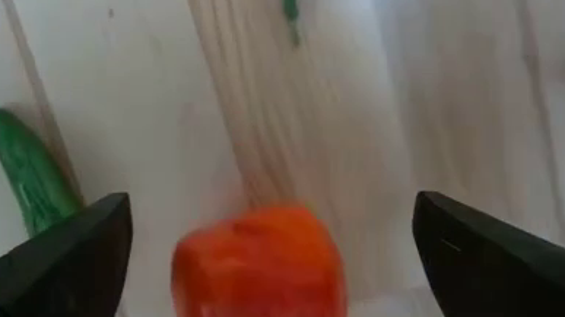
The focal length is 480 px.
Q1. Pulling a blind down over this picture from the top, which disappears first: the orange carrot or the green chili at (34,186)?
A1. the green chili

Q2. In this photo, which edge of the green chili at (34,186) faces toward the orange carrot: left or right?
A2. right

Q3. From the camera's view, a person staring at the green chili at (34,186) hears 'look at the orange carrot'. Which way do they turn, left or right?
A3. right

